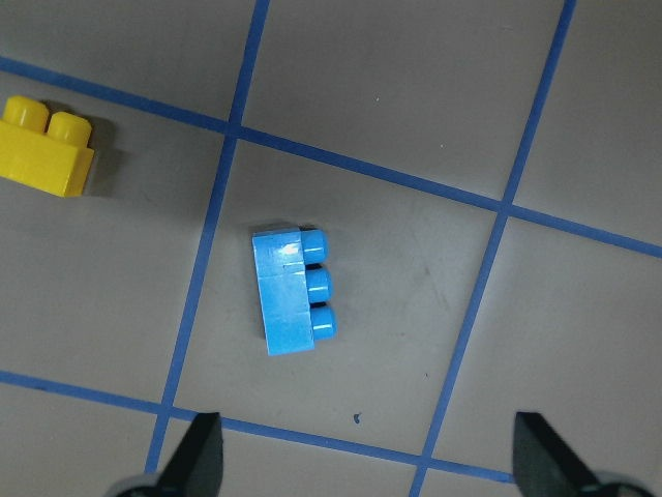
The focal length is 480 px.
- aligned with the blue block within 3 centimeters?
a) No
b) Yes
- a
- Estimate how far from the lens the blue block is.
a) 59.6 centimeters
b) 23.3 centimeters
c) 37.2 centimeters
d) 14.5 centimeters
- c
